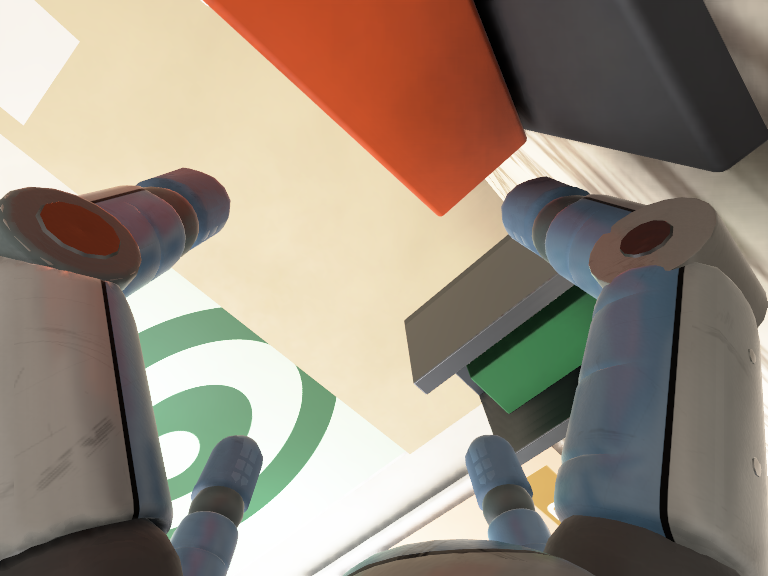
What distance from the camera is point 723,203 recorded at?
9.8cm

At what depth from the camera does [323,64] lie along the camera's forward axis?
0.09m

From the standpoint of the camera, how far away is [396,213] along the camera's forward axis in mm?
695

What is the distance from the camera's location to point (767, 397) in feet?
0.62

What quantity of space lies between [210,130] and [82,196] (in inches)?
24.77

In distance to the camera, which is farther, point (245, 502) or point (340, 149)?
point (340, 149)

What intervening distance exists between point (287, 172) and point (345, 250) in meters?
0.16

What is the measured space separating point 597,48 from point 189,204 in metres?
0.10

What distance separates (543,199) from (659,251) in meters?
0.05

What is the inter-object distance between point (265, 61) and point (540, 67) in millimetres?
598

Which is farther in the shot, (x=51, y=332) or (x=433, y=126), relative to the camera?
(x=433, y=126)

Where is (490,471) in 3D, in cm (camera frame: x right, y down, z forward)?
(4.1, 7.1, 16.1)

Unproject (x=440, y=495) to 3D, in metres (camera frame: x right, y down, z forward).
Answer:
(0.152, 0.558, 1.120)

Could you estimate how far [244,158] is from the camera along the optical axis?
65.1 cm

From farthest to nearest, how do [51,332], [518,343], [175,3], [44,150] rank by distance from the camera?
[44,150]
[175,3]
[518,343]
[51,332]

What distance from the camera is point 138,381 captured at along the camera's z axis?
60 millimetres

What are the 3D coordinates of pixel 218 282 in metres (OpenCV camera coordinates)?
(-0.293, -0.010, 0.738)

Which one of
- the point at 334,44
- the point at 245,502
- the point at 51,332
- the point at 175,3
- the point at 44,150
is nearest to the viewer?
the point at 51,332

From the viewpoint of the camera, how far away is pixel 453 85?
0.11 metres

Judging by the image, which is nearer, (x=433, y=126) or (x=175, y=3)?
(x=433, y=126)

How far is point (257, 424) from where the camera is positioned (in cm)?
96.0

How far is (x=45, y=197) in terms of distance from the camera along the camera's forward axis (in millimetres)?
69
